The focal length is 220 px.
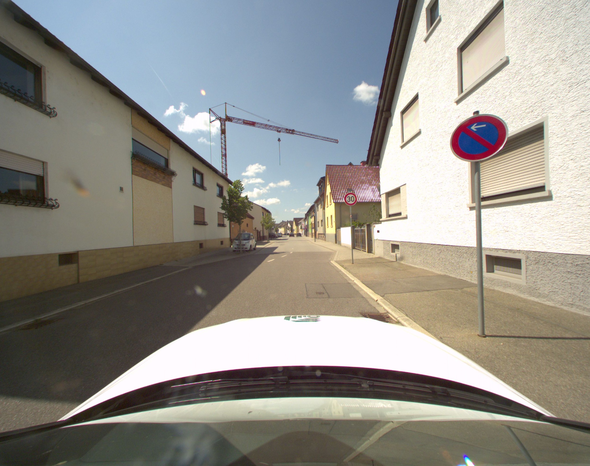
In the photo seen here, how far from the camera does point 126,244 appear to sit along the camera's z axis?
364 inches

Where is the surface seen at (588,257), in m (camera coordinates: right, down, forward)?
(4.40, 0.39, 3.36)

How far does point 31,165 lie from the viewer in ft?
19.8

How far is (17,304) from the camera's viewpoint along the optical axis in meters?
5.19

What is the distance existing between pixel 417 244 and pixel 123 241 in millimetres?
11604

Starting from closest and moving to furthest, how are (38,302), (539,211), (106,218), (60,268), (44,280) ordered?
(539,211)
(38,302)
(44,280)
(60,268)
(106,218)

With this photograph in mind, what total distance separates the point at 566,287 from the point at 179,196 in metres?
15.8

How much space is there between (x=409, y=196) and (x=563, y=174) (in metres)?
4.87

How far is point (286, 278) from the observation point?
23.8ft

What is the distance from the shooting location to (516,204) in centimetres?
442

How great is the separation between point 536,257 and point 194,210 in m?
16.8

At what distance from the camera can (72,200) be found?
7014 mm

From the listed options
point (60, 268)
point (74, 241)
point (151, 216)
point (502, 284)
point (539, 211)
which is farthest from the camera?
point (151, 216)

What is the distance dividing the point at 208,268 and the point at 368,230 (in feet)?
30.8

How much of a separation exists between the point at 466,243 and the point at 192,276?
8829 millimetres

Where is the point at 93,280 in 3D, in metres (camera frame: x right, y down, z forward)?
(-7.06, 1.66, 7.57)

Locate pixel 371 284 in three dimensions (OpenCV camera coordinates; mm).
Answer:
(2022, 1449, 6140)

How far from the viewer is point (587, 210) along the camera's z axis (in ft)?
11.0

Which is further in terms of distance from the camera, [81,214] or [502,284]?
[81,214]

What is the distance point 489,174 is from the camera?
5194mm

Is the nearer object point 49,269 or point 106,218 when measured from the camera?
point 49,269

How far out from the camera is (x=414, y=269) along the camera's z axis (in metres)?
7.57
